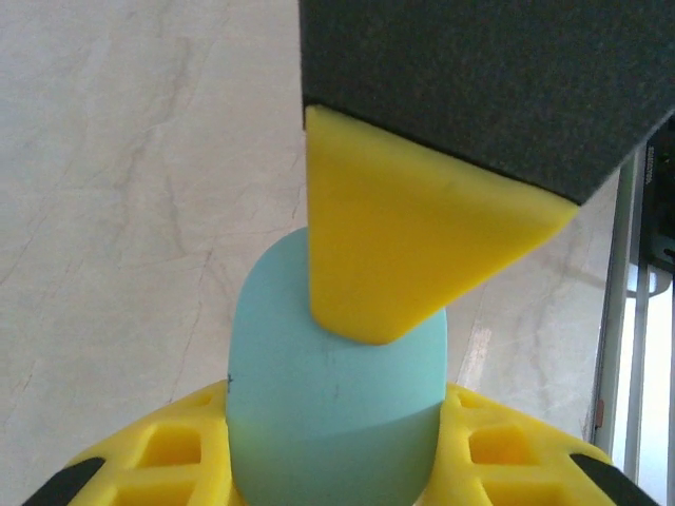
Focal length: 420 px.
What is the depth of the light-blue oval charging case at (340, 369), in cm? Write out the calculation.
True size ~ 3.9 cm
Edge pixels: (229, 365), (445, 373)
Size in the image = sqrt((445 - 229)**2 + (373 - 365)**2) = 216 px
Depth = focal length * true size / size in the image = 420 * 3.9 / 216 = 7.6 cm
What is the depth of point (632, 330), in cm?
30.6
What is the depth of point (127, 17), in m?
0.352
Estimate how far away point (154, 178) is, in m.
0.297
